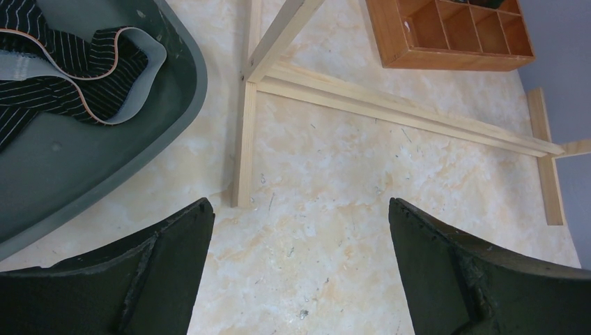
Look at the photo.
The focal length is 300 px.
**Question:** Where, left or right, would the striped underwear at (x=70, y=77) be in a top-bottom flipped copy of the picture?
1. right
2. left
**Answer:** 2

**Question:** If this photo were printed as a transparency, would the striped underwear at (x=70, y=77) appear on the right or left when viewed face-up?
1. right
2. left
**Answer:** 2

**Question:** If the camera rolled a half turn around its lens axis, which side of the image would the wooden compartment box at (x=435, y=34) be on, right or left?
1. right
2. left
**Answer:** 2

**Question:** Would you be wrong to say the wooden compartment box at (x=435, y=34) is in neither the centre nor the right of the picture?
1. no
2. yes
**Answer:** 2

